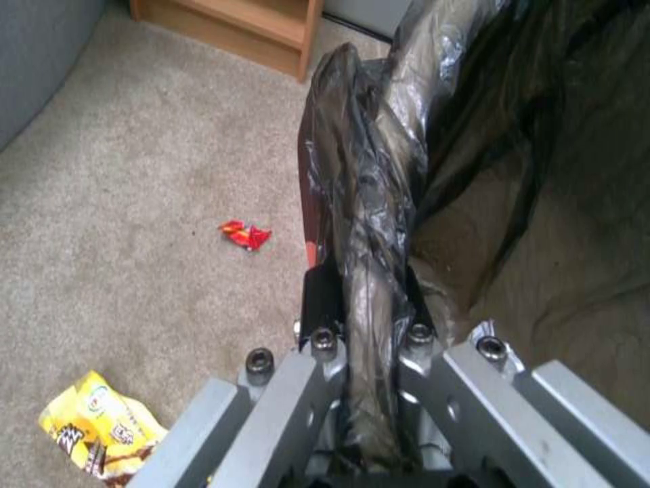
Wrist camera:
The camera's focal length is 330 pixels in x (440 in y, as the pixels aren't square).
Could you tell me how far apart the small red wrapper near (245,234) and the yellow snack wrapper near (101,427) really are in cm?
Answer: 25.7cm.
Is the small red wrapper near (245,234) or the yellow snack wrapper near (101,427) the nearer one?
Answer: The yellow snack wrapper.
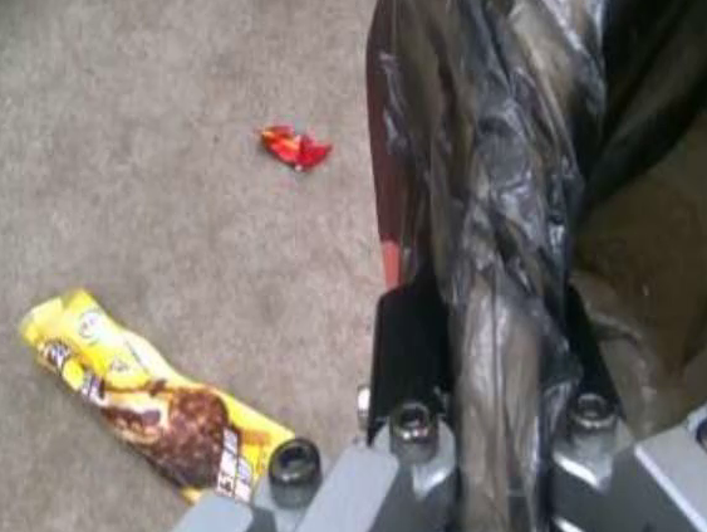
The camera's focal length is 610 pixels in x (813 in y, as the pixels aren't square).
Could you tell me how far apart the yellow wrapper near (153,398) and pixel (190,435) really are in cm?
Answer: 3.4cm.
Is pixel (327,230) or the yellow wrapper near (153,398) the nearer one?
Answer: The yellow wrapper near (153,398).
